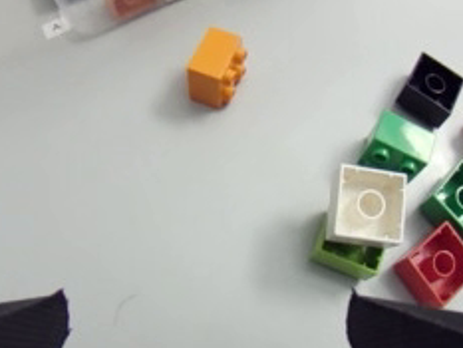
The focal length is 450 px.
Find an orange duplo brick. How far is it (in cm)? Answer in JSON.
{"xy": [213, 72], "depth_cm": 22.6}
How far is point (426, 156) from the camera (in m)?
0.206
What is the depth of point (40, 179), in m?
0.242
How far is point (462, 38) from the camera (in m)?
0.270
